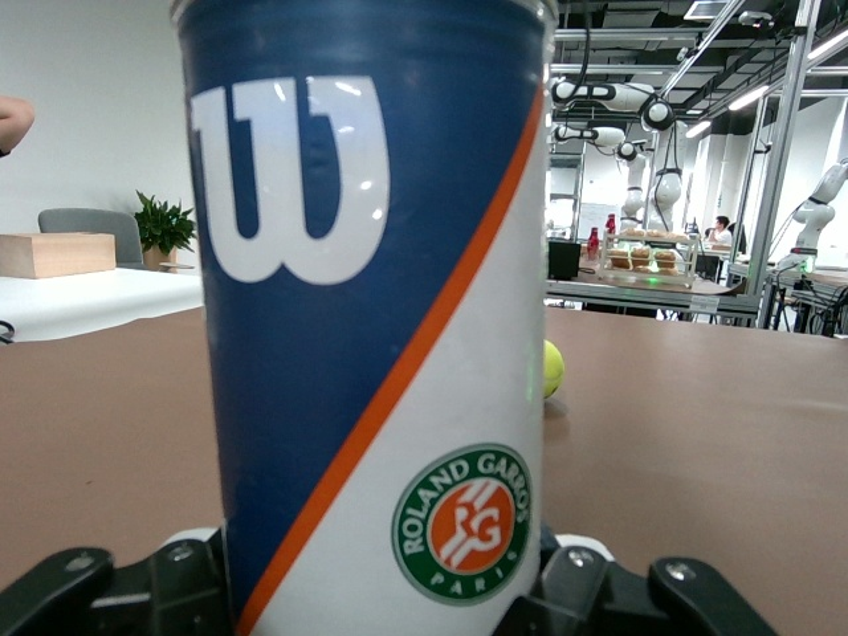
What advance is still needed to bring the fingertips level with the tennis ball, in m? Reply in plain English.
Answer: Still 0.342 m.
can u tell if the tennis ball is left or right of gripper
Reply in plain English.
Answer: My answer: right.
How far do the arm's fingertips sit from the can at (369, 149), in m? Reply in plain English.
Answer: I'd put it at 0.128 m.
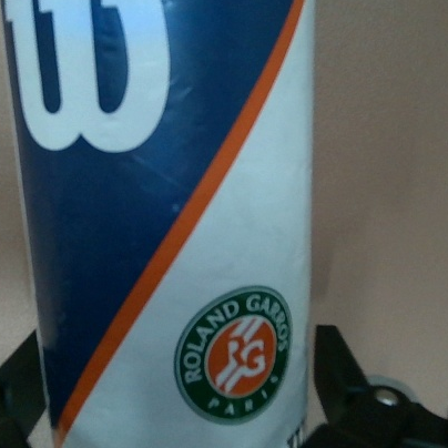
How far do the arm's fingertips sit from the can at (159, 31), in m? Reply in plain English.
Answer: I'd put it at 0.127 m.
